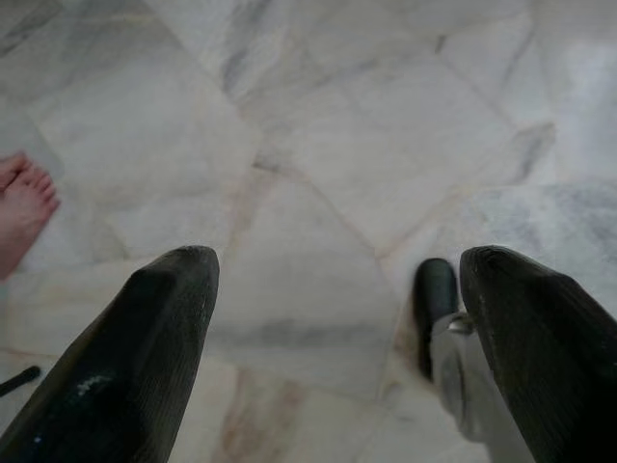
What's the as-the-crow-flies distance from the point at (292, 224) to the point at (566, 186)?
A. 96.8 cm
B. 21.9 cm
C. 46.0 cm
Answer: C
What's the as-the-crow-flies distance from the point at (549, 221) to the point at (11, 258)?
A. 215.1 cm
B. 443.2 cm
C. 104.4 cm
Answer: C
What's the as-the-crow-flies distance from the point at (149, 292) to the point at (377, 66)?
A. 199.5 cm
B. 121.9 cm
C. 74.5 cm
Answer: C
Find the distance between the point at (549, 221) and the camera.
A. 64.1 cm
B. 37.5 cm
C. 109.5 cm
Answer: A
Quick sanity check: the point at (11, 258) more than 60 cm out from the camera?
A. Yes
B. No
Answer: A
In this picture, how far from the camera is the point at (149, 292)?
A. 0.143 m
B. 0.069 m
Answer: B
